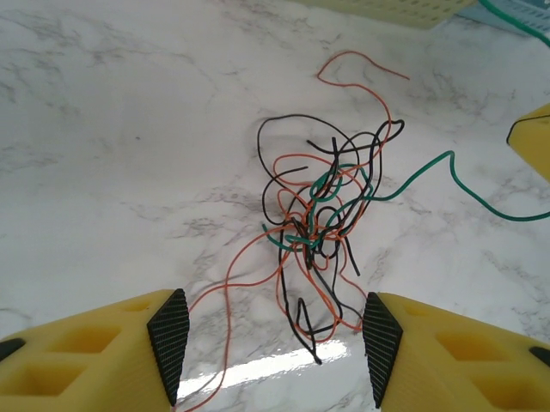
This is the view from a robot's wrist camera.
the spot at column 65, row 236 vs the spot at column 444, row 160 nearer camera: The spot at column 65, row 236
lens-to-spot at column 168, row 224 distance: 0.256 m
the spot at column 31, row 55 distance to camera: 0.233 m
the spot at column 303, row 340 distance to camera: 0.287 m
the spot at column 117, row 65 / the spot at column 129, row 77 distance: 0.012 m
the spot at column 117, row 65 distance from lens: 0.254 m
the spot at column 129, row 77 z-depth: 0.257 m
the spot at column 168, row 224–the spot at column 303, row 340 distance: 0.150 m
